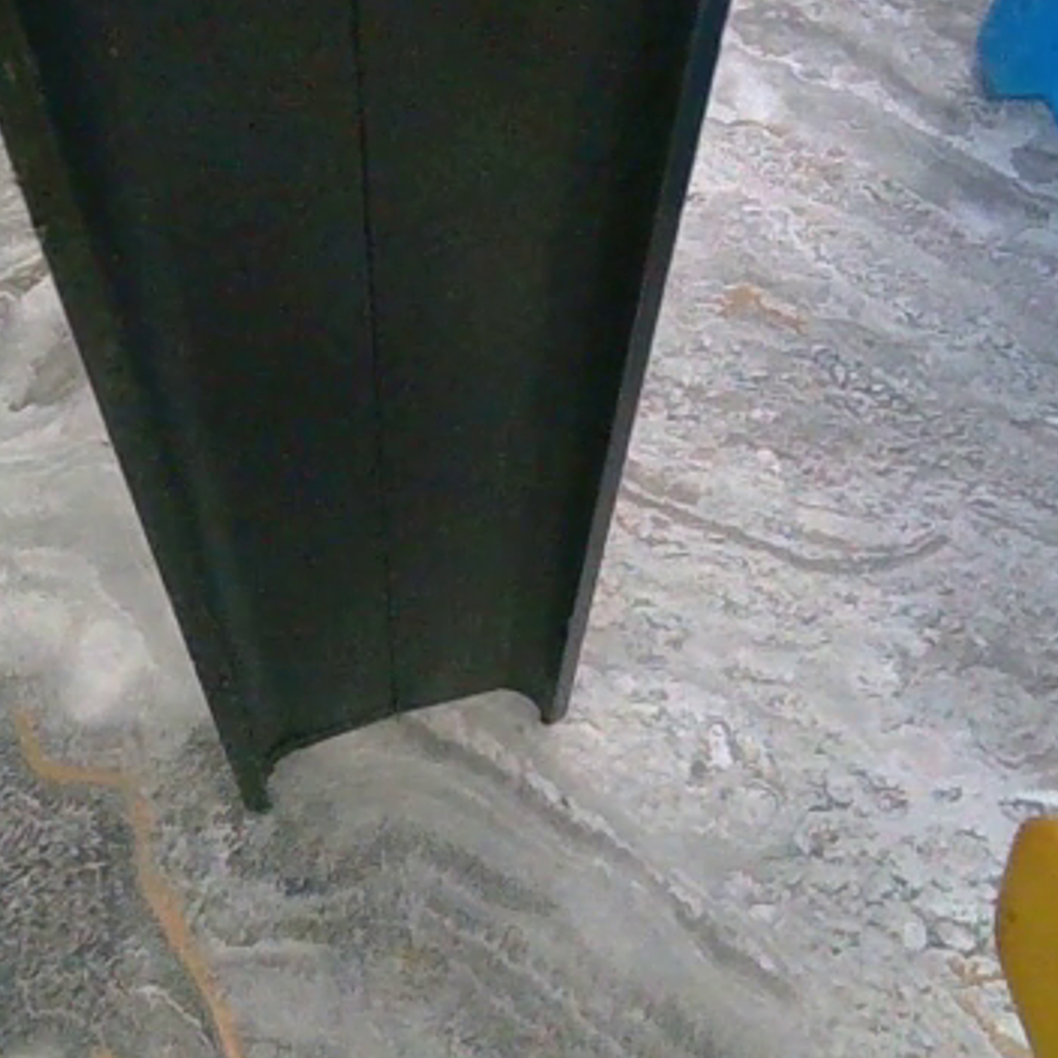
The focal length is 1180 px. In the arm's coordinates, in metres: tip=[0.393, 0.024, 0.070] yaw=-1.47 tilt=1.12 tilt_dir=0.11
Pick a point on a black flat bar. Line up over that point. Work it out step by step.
Black flat bar: at (350, 208)
Spot straight below the gripper: (412, 1041)
Offset right in the image ~ -0.003 m
Offset up in the image ~ 0.031 m
Image right, in the arm's axes = (cos(yaw), sin(yaw)) = (cos(-1.47), sin(-1.47)) = (0.101, -0.995)
Image up, in the arm's axes = (-sin(yaw), cos(yaw)) = (0.995, 0.101)
Move = offset right * image right + offset up * image up = -0.003 * (0.101, -0.995) + 0.031 * (0.995, 0.101) = (0.031, 0.006) m
New position = tip + move = (0.393, 0.024) + (0.031, 0.006) = (0.424, 0.030) m
Distance to move = sqrt(0.031**2 + 0.006**2) = 0.032 m
Lined up before moving (within 0.02 m)? 0.032 >= 0.02, so no
